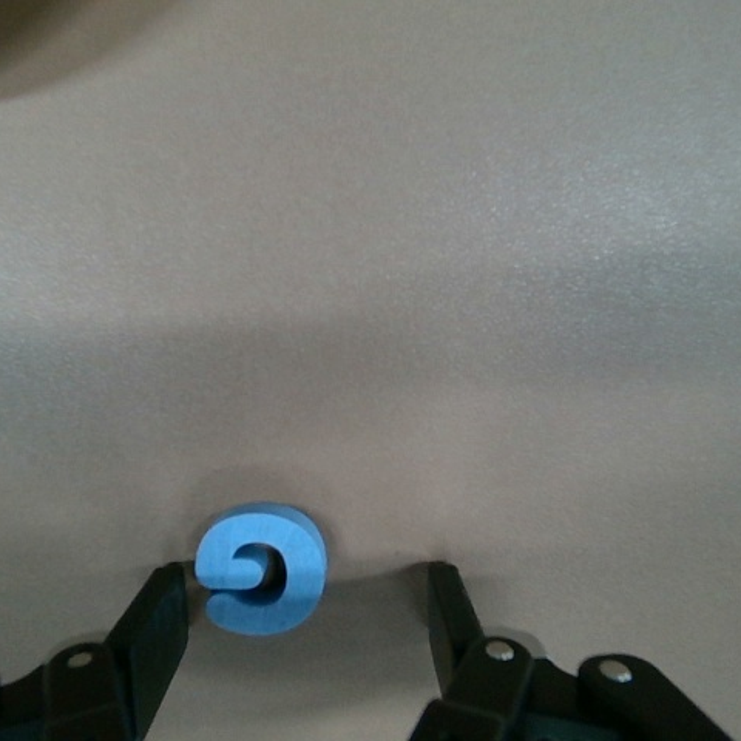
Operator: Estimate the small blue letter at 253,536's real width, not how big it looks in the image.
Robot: ~0.032 m
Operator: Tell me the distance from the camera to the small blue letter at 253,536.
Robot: ~0.144 m
